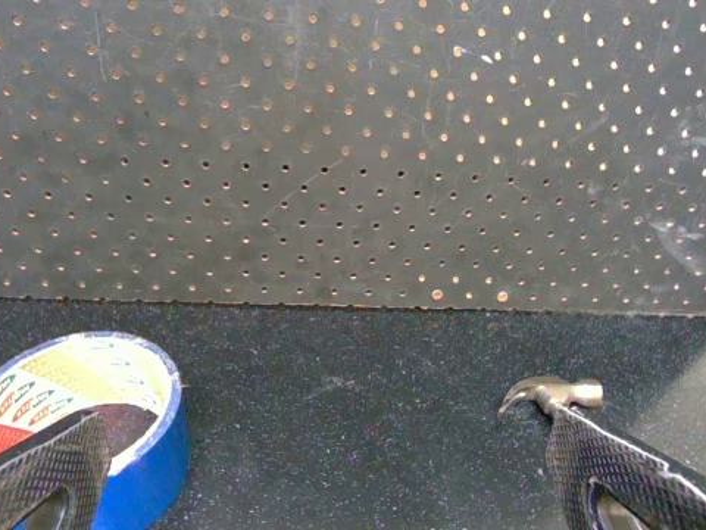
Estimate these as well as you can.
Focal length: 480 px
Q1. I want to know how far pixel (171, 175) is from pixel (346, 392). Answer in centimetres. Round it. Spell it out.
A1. Seventeen centimetres

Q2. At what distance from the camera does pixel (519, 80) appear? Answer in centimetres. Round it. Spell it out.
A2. Thirty centimetres

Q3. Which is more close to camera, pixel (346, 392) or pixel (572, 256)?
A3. Pixel (346, 392)

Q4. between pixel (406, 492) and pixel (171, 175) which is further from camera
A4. Pixel (171, 175)

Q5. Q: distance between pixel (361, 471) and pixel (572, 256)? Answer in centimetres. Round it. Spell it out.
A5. Twenty-two centimetres

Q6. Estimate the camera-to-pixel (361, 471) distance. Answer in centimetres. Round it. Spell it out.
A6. Twenty-four centimetres

